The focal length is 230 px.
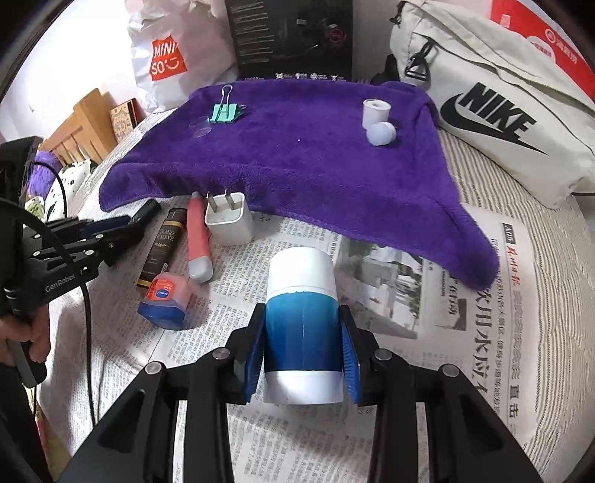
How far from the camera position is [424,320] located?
0.123m

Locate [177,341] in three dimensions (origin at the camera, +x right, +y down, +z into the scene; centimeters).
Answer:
(-8.2, 5.8, 12.5)

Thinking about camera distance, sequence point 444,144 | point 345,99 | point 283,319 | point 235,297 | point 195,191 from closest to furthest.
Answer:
point 283,319 → point 235,297 → point 195,191 → point 444,144 → point 345,99

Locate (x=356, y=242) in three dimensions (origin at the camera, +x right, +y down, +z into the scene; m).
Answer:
(0.038, -0.007, 0.155)

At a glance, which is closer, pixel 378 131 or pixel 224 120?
pixel 378 131

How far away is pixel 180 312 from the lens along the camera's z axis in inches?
4.82

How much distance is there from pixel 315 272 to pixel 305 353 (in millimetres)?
38

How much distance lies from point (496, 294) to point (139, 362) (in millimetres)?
258

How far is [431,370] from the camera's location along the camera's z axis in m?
0.069

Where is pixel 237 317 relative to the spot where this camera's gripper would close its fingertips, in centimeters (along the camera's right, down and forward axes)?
(-4.1, 0.4, 0.5)

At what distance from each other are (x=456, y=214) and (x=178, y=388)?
0.538 ft

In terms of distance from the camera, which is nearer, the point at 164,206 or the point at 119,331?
the point at 119,331

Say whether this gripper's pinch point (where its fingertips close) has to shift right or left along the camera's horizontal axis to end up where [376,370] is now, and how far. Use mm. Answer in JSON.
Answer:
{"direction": "right", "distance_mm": 26}

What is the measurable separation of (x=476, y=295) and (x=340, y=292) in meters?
0.099

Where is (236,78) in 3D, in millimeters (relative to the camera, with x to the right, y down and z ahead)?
(-128, -338, 333)

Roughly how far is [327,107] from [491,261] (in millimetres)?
256

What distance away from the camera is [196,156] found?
0.721ft

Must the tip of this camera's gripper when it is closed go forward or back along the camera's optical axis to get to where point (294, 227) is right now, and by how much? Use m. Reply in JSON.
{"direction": "forward", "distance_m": 0.036}

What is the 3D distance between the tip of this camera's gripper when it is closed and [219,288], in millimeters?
60

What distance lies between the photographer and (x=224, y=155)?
215 mm

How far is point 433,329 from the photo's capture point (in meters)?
0.118

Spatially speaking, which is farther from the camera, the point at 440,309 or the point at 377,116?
the point at 377,116

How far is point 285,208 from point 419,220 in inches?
3.66

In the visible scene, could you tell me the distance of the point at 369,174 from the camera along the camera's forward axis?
7.17 inches

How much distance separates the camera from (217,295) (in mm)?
143

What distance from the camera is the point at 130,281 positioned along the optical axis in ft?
0.498

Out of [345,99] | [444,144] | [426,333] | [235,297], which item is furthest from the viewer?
[345,99]
